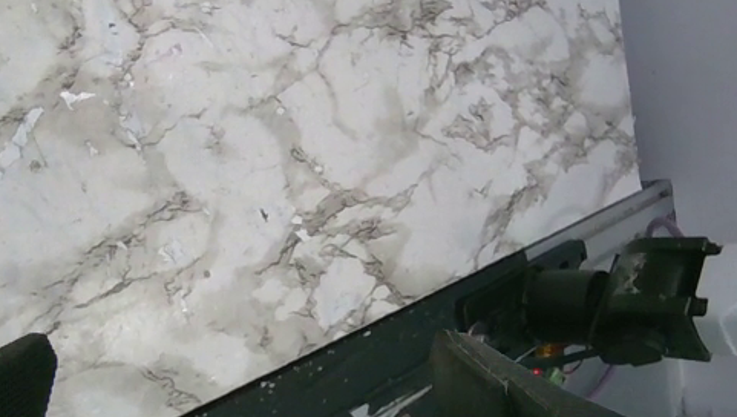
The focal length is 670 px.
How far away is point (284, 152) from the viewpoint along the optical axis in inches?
16.14

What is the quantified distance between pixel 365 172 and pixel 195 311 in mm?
162

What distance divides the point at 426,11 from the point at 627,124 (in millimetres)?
338

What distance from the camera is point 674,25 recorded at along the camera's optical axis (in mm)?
769

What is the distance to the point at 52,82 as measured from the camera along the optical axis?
0.306m

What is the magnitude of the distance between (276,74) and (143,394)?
205mm

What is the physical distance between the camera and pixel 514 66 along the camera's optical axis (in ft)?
1.981

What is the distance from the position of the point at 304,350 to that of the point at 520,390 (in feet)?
1.047

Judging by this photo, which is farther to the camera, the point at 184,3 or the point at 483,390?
the point at 184,3

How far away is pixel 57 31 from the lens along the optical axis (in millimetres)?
309

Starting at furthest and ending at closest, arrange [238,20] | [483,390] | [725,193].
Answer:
[725,193] > [238,20] > [483,390]

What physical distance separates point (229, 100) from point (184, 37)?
0.139 ft

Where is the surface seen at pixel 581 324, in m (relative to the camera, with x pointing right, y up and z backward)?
(0.165, -0.093, -0.549)

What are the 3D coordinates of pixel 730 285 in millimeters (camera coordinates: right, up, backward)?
(240, -54, -481)

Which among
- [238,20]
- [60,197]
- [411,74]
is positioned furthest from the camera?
[411,74]

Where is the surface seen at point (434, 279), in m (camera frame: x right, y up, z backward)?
(0.047, -0.055, -0.512)

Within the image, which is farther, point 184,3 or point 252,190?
point 252,190

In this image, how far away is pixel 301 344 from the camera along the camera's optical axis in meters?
0.412

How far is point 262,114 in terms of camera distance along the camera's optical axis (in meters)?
0.399

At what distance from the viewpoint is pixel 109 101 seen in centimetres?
32.8

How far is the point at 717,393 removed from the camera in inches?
31.80

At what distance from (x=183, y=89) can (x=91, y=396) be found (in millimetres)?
170

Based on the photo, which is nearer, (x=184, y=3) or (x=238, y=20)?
(x=184, y=3)
